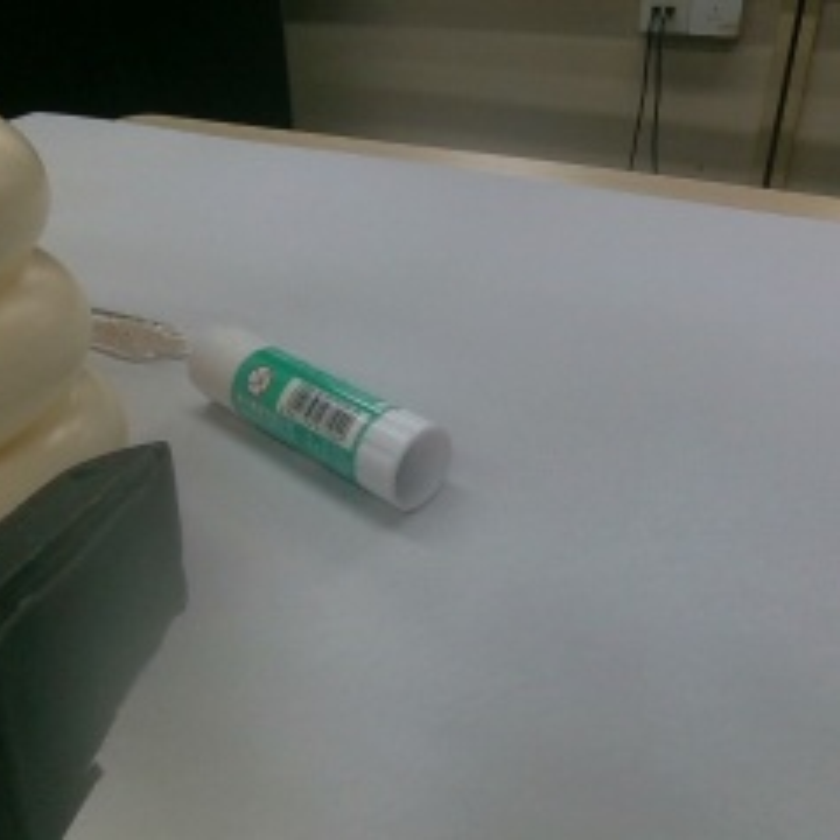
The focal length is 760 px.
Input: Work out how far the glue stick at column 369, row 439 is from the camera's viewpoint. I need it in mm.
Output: Maybe 204 millimeters.
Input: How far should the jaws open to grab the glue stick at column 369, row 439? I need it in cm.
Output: It measures about 2.3 centimeters.
